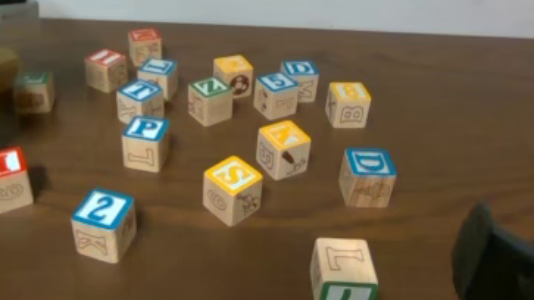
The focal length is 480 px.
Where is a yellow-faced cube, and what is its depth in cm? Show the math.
Location: (231, 180)
Endpoints: (215, 164), (250, 216)
Apparent span = sqrt((250 - 215)^2 + (216 - 164)^2) = 63 px
Actual span: about 4.1 cm
Distance from the camera = focal length * actual span / apparent span = 480 * 4.1 / 63 = 31.2 cm
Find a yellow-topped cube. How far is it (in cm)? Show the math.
Location: (349, 94)
Endpoints: (347, 83), (347, 127)
Apparent span = 127 - 83 = 44 px
Actual span: about 3.8 cm
Distance from the camera = focal length * actual span / apparent span = 480 * 3.8 / 44 = 41.5 cm
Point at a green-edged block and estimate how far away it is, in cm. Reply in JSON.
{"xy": [349, 297], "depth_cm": 25.5}
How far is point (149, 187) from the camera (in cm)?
35.2
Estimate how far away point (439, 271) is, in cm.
29.0
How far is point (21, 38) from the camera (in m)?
0.57
